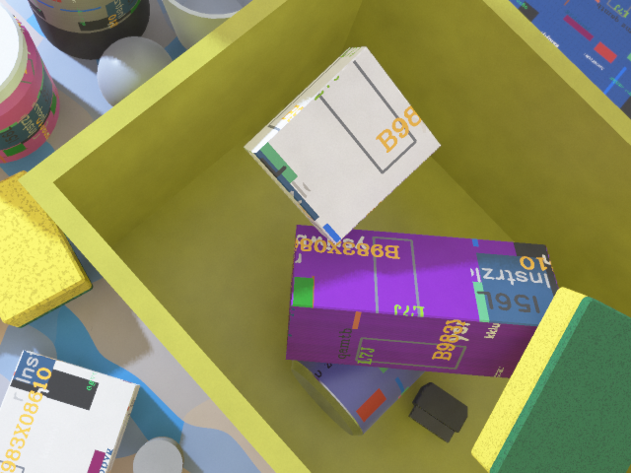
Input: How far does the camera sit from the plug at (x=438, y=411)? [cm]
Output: In this image, the depth of the plug at (x=438, y=411) is roughly 47 cm.
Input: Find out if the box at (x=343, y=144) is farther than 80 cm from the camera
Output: no
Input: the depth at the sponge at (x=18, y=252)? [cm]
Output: The sponge at (x=18, y=252) has a depth from the camera of 42 cm.
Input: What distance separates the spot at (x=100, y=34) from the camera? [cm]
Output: The distance between the camera and the spot at (x=100, y=34) comes out to 47 cm.
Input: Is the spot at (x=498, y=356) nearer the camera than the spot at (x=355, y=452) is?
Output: yes
